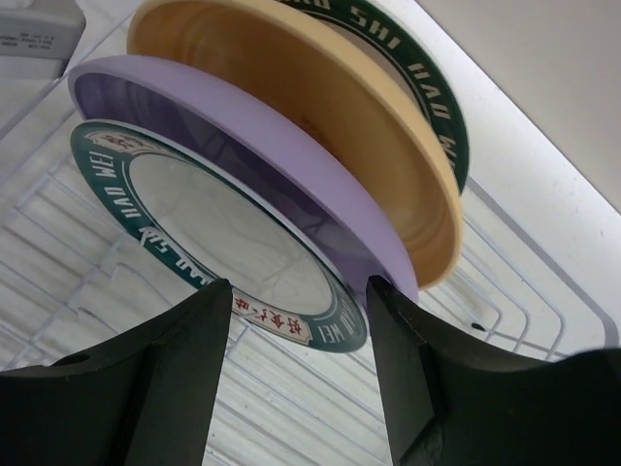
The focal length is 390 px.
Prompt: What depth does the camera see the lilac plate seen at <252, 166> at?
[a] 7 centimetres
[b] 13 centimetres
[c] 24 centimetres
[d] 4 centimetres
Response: [b]

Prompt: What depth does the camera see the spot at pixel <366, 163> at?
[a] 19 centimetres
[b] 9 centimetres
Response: [a]

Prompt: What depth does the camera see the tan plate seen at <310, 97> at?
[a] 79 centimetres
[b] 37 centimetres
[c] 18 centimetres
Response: [c]

